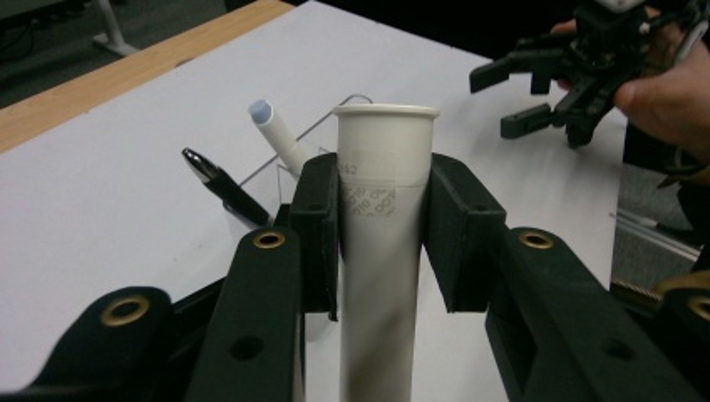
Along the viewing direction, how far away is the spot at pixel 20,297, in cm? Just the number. 24.4
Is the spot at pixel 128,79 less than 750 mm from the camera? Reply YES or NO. YES
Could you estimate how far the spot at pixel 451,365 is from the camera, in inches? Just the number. 9.4
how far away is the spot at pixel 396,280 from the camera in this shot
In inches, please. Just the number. 3.5
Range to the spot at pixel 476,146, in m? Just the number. 0.389
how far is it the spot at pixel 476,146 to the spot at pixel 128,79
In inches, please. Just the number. 16.6
